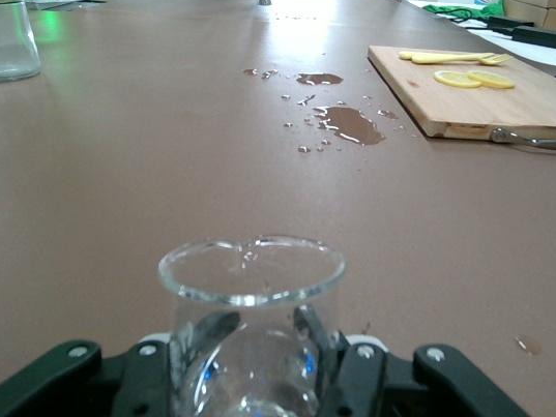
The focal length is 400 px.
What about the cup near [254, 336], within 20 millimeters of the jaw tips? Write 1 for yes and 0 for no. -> 0
